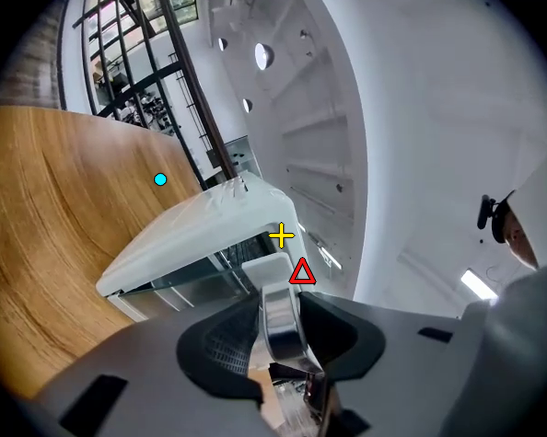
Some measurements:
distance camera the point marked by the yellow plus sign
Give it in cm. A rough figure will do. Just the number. 13
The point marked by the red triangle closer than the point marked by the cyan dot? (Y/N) Y
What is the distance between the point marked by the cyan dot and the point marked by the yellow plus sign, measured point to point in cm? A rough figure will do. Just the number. 50
